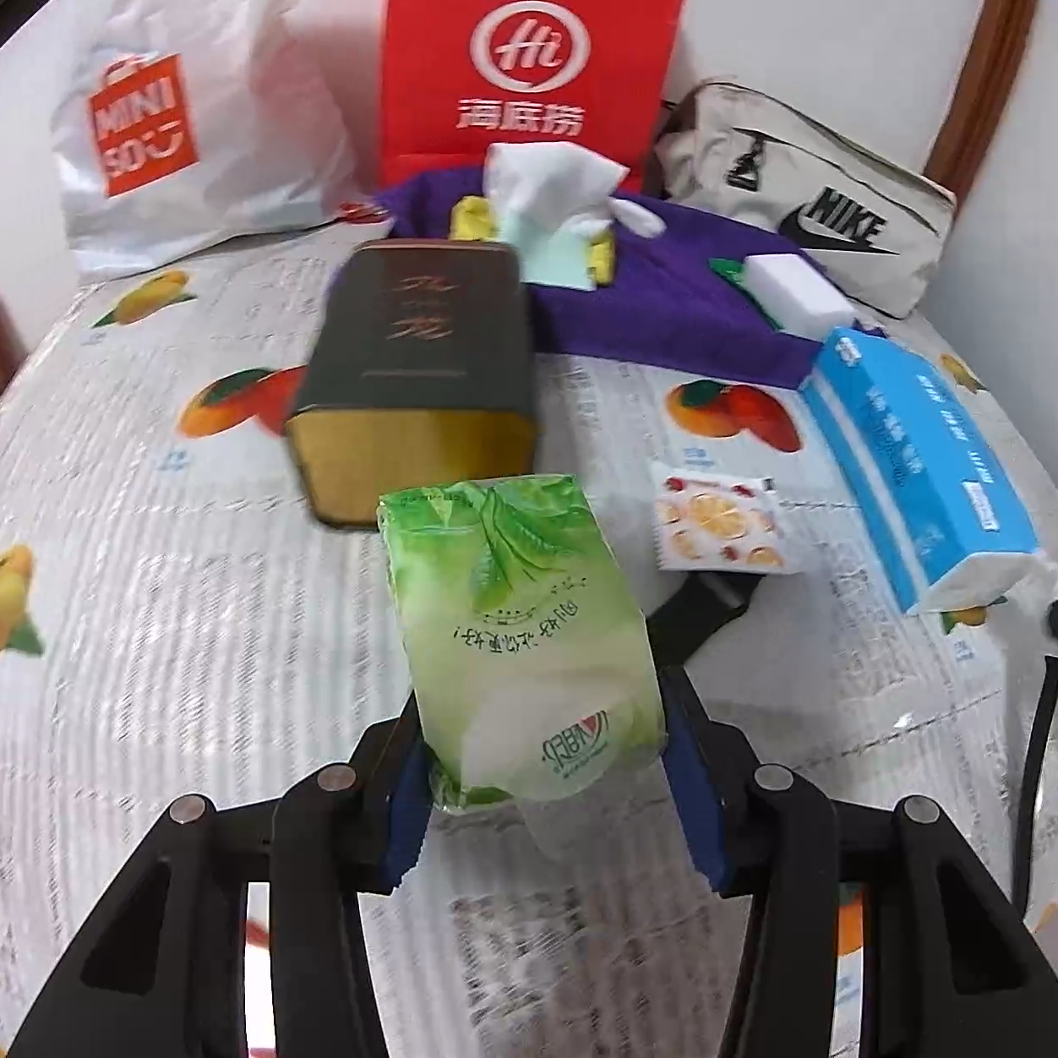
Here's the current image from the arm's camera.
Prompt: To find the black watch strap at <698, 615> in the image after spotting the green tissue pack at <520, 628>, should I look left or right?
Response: Right

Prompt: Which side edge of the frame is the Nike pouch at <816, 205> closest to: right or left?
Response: Right

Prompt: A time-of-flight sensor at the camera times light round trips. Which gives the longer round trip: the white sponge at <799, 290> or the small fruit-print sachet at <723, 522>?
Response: The white sponge

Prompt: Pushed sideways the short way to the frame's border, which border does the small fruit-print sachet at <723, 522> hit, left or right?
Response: Right

